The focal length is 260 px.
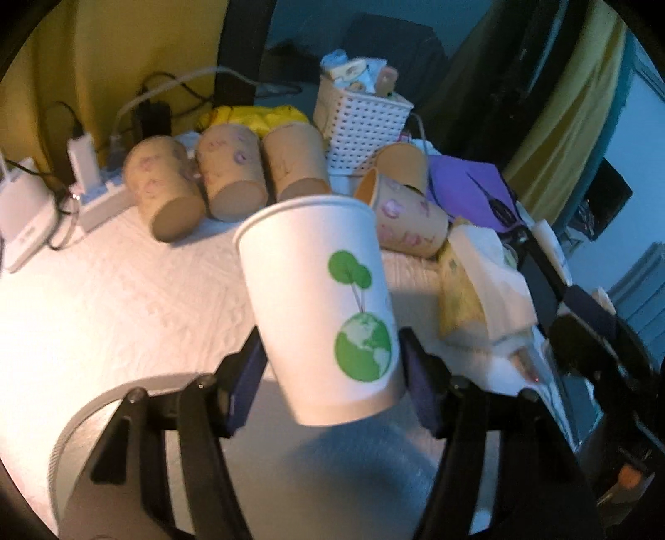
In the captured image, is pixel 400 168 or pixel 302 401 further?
pixel 400 168

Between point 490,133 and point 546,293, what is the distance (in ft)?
2.278

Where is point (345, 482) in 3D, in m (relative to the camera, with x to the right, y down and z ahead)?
(0.009, 0.136, 0.119)

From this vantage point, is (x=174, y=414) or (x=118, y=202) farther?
(x=118, y=202)

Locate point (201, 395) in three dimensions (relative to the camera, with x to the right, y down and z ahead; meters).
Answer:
(-0.040, 0.039, 0.065)

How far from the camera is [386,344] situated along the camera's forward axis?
94mm

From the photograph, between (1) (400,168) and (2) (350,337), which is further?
(1) (400,168)

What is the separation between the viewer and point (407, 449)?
140mm

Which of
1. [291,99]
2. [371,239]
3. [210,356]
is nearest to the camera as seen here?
[371,239]

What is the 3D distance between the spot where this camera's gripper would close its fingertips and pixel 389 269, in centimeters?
12.7

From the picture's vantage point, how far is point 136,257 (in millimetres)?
177

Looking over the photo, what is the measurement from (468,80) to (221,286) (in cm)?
99.6

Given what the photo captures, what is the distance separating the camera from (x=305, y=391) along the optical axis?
0.086 meters

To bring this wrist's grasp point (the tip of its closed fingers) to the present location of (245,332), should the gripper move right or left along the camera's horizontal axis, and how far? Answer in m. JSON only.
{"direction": "left", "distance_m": 0.060}

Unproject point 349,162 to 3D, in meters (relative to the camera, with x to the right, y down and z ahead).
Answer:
(0.024, -0.135, 0.305)

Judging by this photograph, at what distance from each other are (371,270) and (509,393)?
216 millimetres

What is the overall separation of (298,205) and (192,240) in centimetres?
15.5

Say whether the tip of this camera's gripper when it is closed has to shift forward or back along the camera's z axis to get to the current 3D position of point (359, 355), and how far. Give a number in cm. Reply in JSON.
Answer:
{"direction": "back", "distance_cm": 4.3}

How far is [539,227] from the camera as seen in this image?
0.282 metres

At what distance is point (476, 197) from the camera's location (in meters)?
0.324

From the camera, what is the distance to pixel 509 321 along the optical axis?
0.539 ft

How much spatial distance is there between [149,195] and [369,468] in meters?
0.258

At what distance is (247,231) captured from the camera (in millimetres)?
104

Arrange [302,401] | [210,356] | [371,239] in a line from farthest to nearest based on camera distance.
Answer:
[210,356] > [371,239] > [302,401]

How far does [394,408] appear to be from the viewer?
159mm

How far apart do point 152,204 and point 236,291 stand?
0.324 ft

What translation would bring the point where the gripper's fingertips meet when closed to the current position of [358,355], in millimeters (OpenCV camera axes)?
(10, -4, -43)
